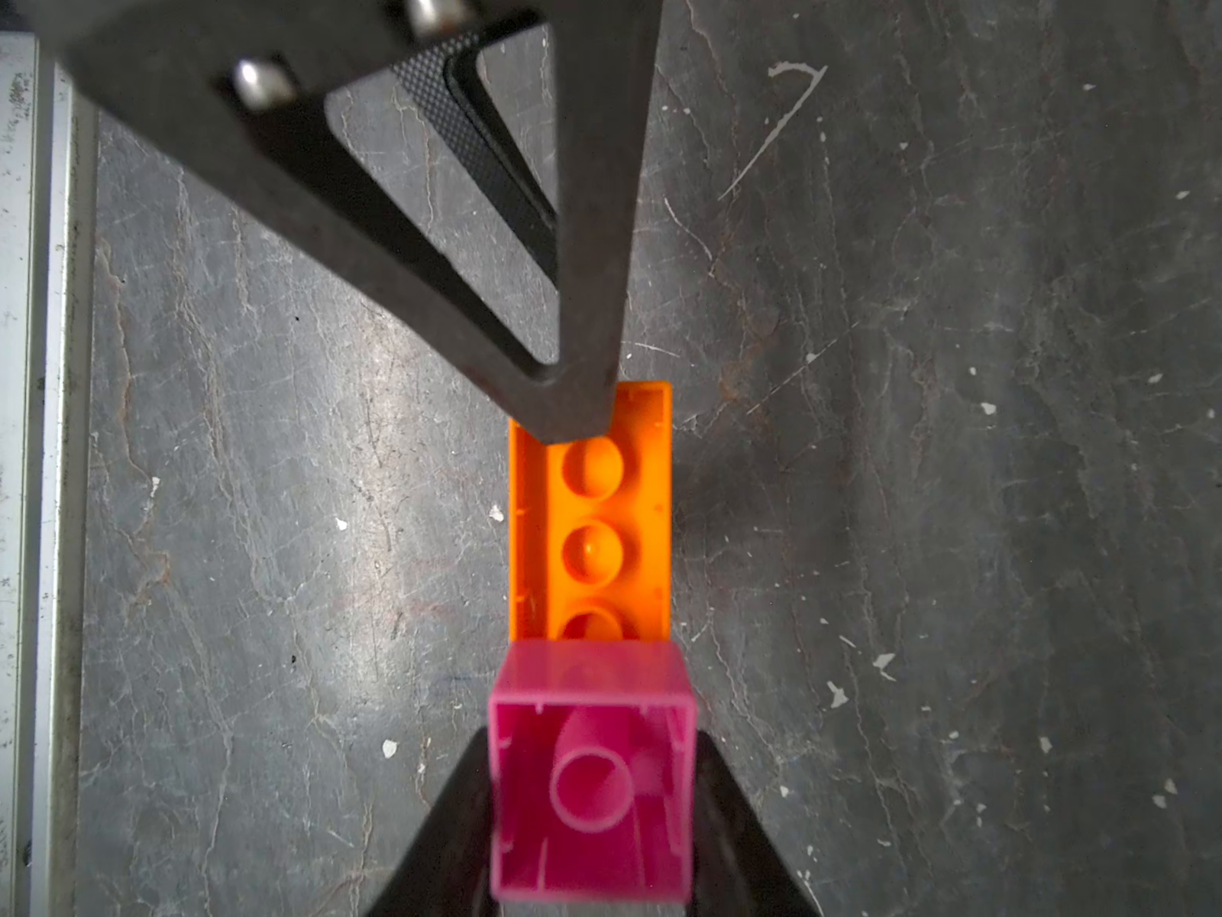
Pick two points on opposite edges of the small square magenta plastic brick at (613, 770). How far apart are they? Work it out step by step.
True size ≈ 3.1 cm
Edge pixels: (490, 770), (692, 771)
Size in the image = sqrt((692 - 490)^2 + (771 - 770)^2) = 202 px
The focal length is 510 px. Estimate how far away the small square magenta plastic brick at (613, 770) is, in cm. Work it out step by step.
Distance = focal length * true size / size in the image = 510 * 3.1 / 202 = 7.8 cm
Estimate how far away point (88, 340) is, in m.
0.240
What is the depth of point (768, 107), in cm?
22.3
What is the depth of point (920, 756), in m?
0.225
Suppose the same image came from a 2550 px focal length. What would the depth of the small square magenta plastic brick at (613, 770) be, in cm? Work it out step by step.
Distance = focal length * true size / size in the image = 2550 * 3.1 / 202 = 39.1 cm
